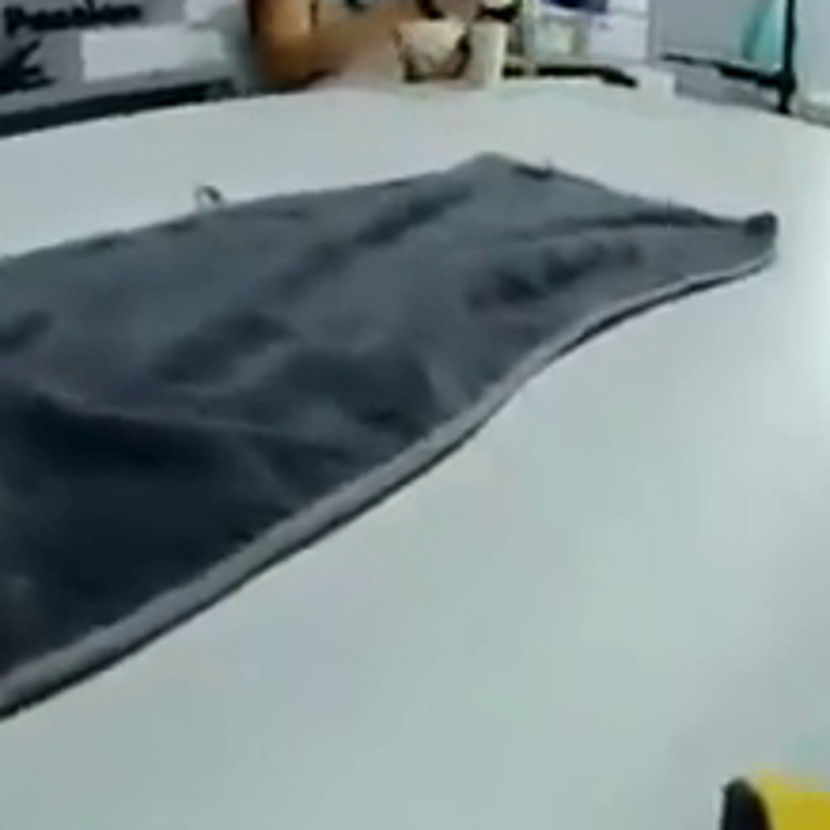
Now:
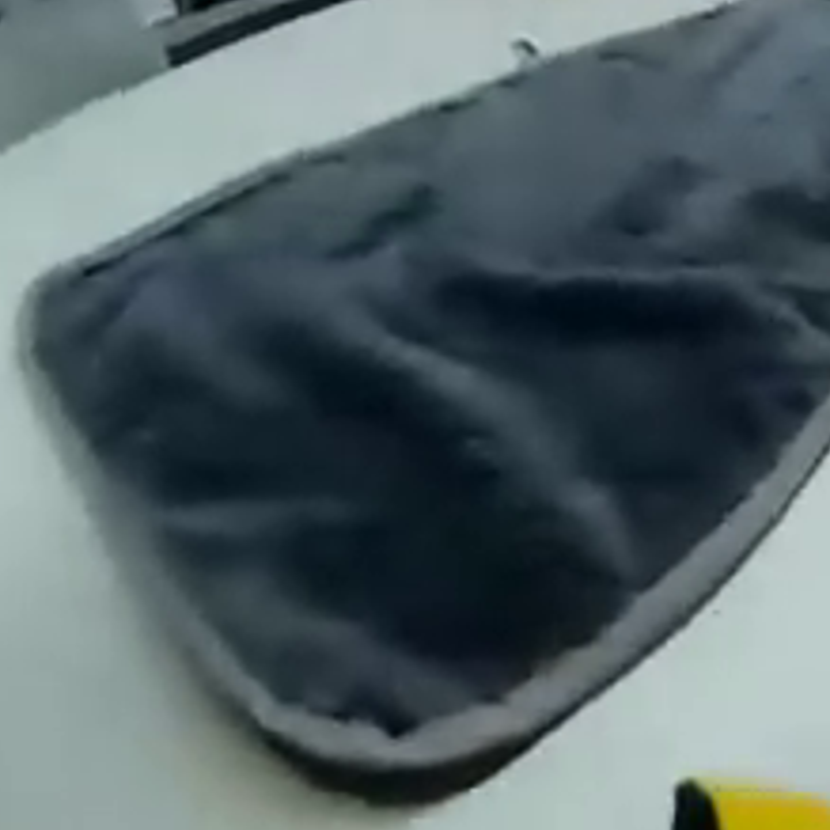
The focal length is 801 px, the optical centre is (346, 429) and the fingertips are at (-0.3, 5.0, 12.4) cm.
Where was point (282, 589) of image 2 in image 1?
out of view
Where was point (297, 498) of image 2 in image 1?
out of view
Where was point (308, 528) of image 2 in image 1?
out of view
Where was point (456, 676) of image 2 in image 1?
out of view
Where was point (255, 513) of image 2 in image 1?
out of view
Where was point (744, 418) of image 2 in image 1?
[184, 542]
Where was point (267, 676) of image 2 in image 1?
out of view
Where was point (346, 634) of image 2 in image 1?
out of view
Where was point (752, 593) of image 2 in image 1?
[129, 675]
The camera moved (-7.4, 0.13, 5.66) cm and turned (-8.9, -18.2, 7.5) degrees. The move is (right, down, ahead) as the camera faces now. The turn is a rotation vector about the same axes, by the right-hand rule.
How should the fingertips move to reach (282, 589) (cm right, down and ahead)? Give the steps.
In image 1: out of view, so can't triangulate
Estimated depth ~ 18.5 cm
Right of the camera = (x - centre x) * depth / focal length = (282 - 346) * 18.5 / 801 = -1.5 cm
Down from the camera = (y - centre y) * depth / focal length = (589 - 429) * 18.5 / 801 = 3.7 cm
From the fingertips = (right, down, depth) - fingertips = (-1.5, 3.7, 18.5) - (-0.3, 5.0, 12.4) = (-1.2, -1.3, 6.1) cm
If I closed now, would that point be between the fingertips? no
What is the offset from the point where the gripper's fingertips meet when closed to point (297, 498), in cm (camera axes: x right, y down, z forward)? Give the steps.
In image 1: out of view, so can't triangulate
Estimated depth ~ 21.0 cm
Right of the camera = (x - centre x) * depth / focal length = (297 - 346) * 21.0 / 801 = -1.3 cm
Down from the camera = (y - centre y) * depth / focal length = (498 - 429) * 21.0 / 801 = 1.8 cm
From the fingertips = (right, down, depth) - fingertips = (-1.3, 1.8, 21.0) - (-0.3, 5.0, 12.4) = (-1.0, -3.2, 8.6) cm
If I closed now, would that point be between the fingertips? no
